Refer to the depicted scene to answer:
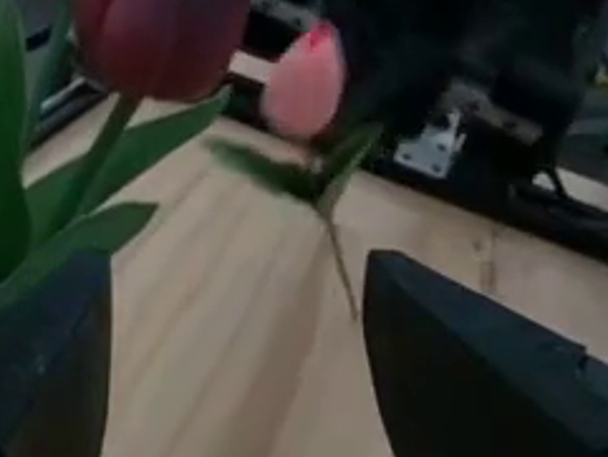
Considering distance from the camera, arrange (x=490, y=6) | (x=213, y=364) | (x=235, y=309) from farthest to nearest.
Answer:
(x=235, y=309) > (x=213, y=364) > (x=490, y=6)

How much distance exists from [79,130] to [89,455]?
0.677 meters

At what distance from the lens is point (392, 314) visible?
0.100 metres

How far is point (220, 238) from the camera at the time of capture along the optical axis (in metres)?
0.658

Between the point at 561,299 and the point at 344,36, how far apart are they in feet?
1.367

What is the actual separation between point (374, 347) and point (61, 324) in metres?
0.042

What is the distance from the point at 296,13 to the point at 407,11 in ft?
0.197

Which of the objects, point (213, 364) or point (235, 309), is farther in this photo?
point (235, 309)

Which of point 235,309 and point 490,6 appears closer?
point 490,6

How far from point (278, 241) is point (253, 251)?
0.097 feet

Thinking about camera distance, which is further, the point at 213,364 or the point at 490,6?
the point at 213,364

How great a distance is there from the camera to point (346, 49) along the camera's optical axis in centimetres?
40.1

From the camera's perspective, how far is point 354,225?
73.6 cm

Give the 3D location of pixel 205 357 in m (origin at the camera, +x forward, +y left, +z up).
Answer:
(0.540, 0.066, -0.083)

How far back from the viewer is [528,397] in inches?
2.88

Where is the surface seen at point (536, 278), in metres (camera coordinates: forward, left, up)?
(0.756, -0.197, -0.042)

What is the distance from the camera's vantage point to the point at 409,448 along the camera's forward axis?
0.097m

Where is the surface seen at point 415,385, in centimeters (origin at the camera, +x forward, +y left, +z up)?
(9.4, -1.2, -1.7)

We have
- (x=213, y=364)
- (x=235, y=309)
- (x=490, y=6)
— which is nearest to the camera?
(x=490, y=6)

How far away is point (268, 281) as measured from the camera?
2.067 ft

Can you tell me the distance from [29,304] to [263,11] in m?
0.376

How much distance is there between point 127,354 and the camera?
1.701 ft

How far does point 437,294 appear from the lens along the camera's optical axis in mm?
96
